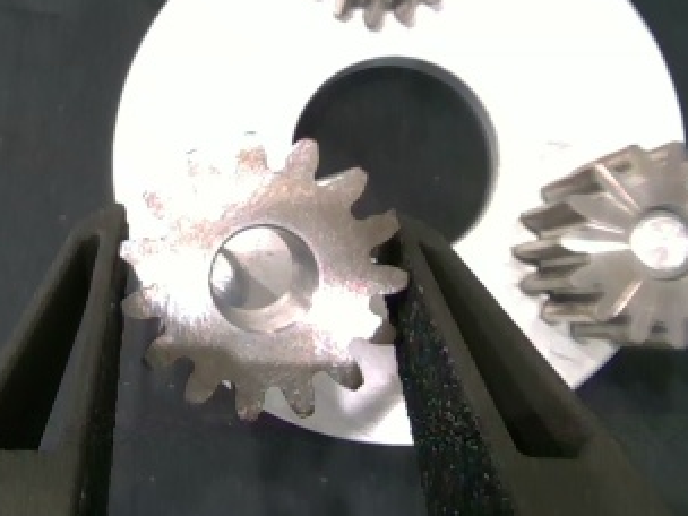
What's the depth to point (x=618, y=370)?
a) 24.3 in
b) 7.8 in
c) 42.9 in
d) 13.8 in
b
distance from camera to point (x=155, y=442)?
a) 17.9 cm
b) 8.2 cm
a
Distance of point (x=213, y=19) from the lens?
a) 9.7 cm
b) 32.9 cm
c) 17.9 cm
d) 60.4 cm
c
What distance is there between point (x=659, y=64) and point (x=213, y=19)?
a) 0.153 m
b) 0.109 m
b
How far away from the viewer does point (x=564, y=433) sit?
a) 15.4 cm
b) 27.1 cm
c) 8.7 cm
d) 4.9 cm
c
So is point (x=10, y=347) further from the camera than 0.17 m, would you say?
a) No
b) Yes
a
